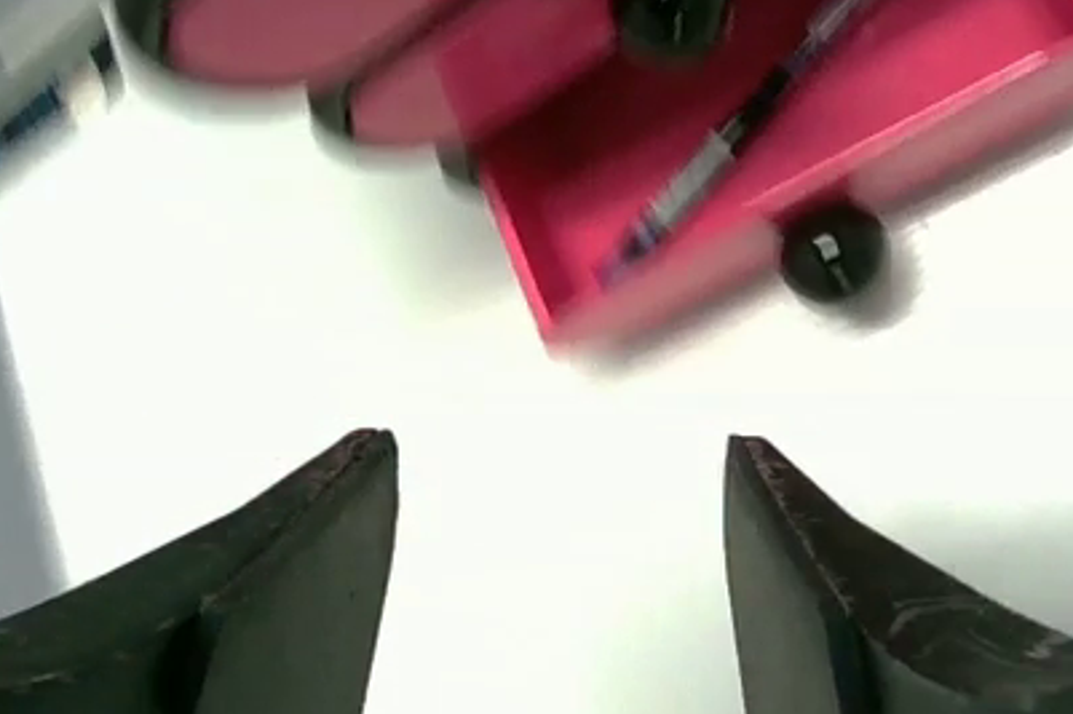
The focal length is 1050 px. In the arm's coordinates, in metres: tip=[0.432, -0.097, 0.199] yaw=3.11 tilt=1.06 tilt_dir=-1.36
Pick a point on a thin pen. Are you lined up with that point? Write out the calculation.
Thin pen: at (766, 108)
Going straight down, the gripper lands at: (823, 466)
Offset right in the picture ≈ -0.008 m
Offset up in the picture ≈ 0.106 m
Picture right, in the arm's axes = (cos(yaw), sin(yaw)) = (cos(3.11), sin(3.11)) = (-1.000, 0.032)
Picture up, in the arm's axes = (-sin(yaw), cos(yaw)) = (-0.032, -1.000)
Move = offset right × picture right + offset up × picture up = -0.008 × (-1.000, 0.032) + 0.106 × (-0.032, -1.000) = (0.005, -0.106) m
New position = tip + move = (0.432, -0.097) + (0.005, -0.106) = (0.437, -0.203) m
Length of the move = √(0.005² + (-0.106)²) = 0.106 m
Lined up (within 0.02 m)? 0.106 ≥ 0.02, so no
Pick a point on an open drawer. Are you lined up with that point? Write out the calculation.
Open drawer: at (975, 46)
Going straight down, the gripper lands at: (823, 466)
Offset right in the picture ≈ 0.050 m
Offset up in the picture ≈ 0.118 m
Picture right, in the arm's axes = (cos(yaw), sin(yaw)) = (cos(3.11), sin(3.11)) = (-1.000, 0.032)
Picture up, in the arm's axes = (-sin(yaw), cos(yaw)) = (-0.032, -1.000)
Move = offset right × picture right + offset up × picture up = 0.050 × (-1.000, 0.032) + 0.118 × (-0.032, -1.000) = (-0.054, -0.116) m
New position = tip + move = (0.432, -0.097) + (-0.054, -0.116) = (0.378, -0.213) m
Length of the move = √((-0.054)² + (-0.116)²) = 0.128 m
Lined up (within 0.02 m)? 0.128 ≥ 0.02, so no
